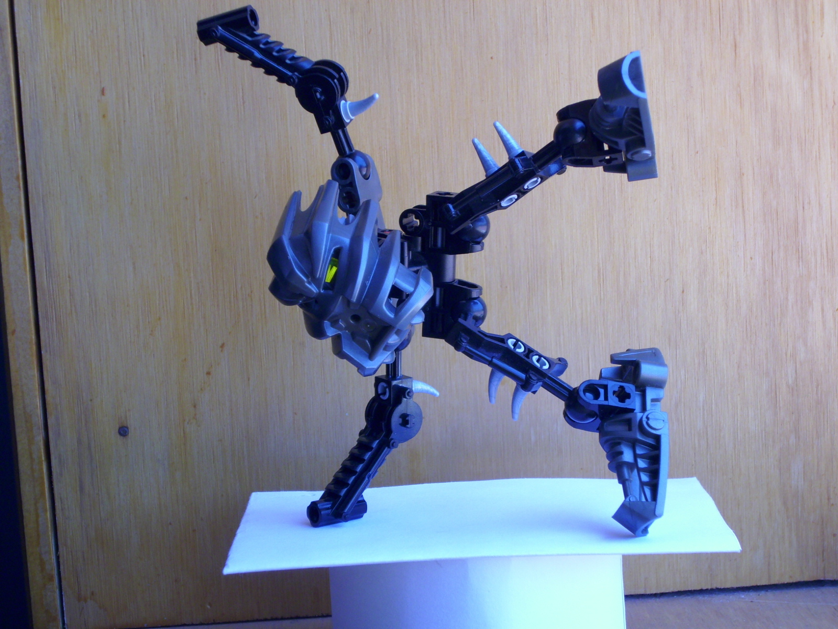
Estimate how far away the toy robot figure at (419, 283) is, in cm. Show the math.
Endpoints: (320, 59), (320, 527)
Physical size ≈ 12.9 cm
Size in the image = 527 - 59 = 468 px
Focal length ≈ 1890 px
Depth = focal length · physical size / size in the image = 1890 · 12.9 / 468 = 52.1 cm
